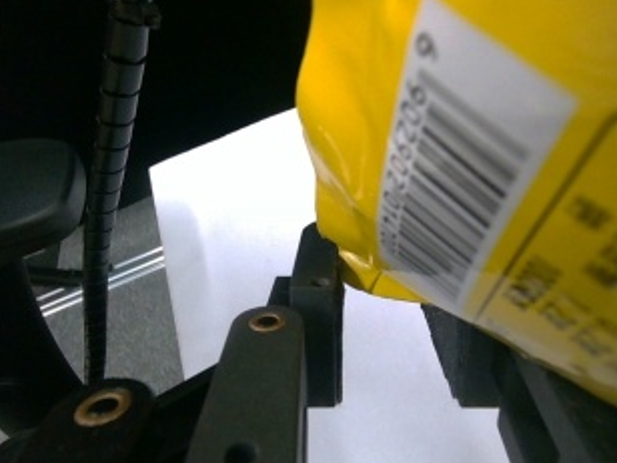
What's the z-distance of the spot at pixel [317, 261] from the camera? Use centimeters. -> 9.0 cm
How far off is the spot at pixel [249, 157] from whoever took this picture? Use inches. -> 13.6 in
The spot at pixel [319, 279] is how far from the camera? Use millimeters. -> 85 mm
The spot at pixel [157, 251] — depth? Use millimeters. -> 1289 mm
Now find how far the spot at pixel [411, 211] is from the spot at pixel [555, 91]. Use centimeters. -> 2.5 cm
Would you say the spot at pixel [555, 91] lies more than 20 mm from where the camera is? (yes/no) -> Yes
